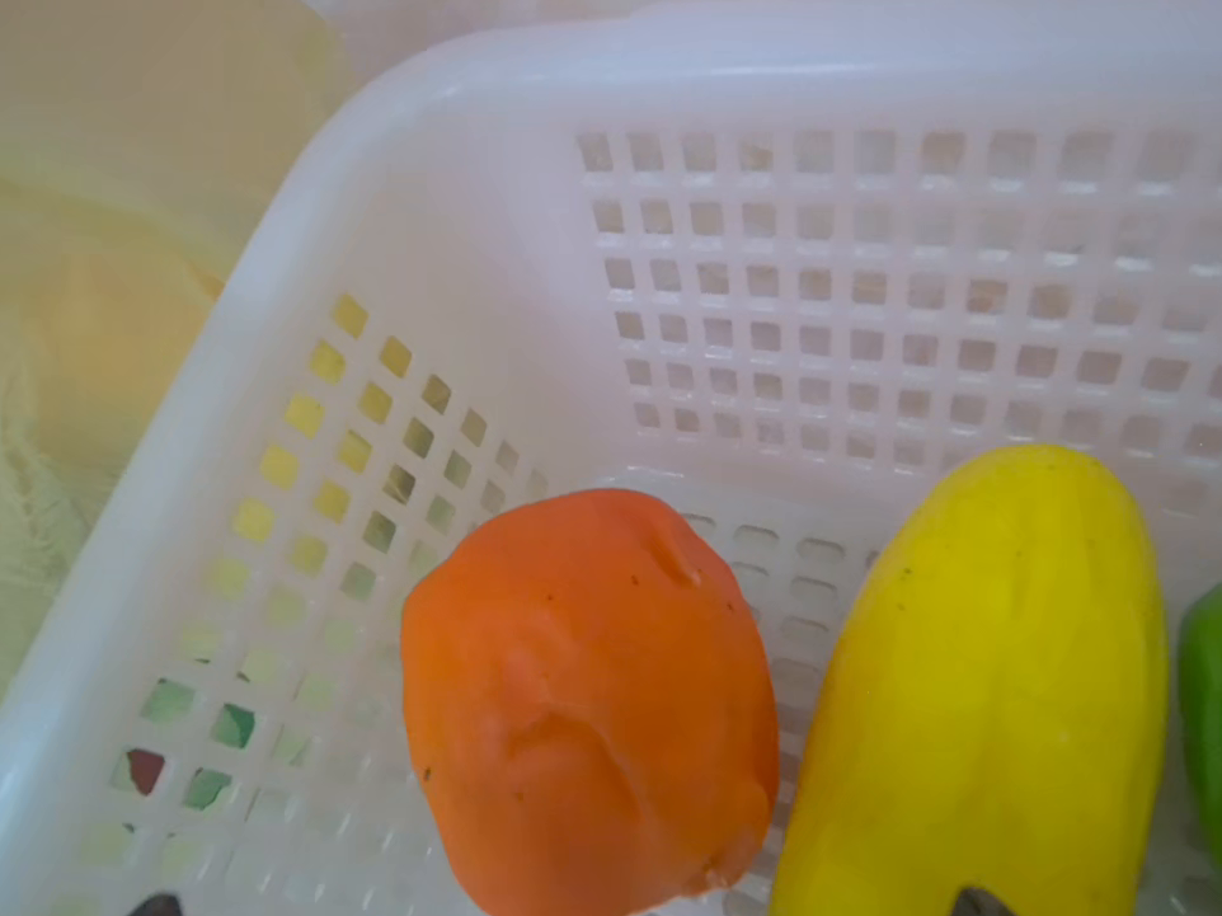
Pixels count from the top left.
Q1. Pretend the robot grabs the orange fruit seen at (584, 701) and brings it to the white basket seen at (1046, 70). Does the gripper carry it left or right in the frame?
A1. Right.

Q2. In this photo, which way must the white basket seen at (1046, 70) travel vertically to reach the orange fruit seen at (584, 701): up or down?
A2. Down.

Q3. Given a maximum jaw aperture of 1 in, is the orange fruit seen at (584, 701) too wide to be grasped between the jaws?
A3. Yes.

